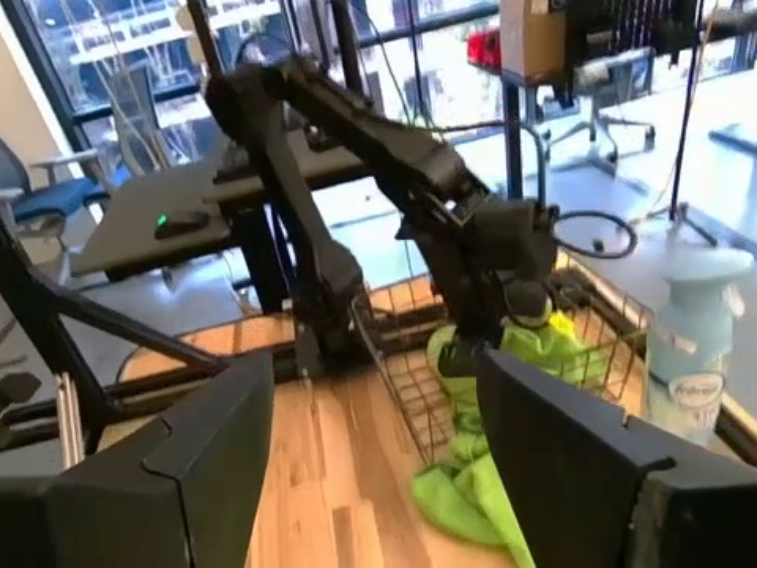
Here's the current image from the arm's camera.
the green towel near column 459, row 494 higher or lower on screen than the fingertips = lower
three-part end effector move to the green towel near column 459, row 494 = right: 11.1 cm / down: 31.3 cm / forward: 29.9 cm
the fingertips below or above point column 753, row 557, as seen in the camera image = above
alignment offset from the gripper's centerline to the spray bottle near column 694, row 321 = right: 27.0 cm / down: 11.1 cm
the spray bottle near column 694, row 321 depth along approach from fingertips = 26.6 cm
